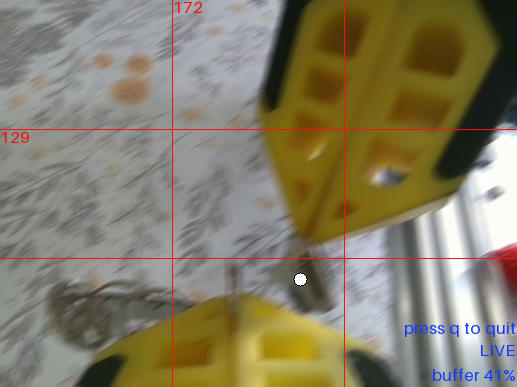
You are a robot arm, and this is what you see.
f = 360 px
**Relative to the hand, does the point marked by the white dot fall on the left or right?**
Right

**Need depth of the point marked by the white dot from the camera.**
0.108 meters

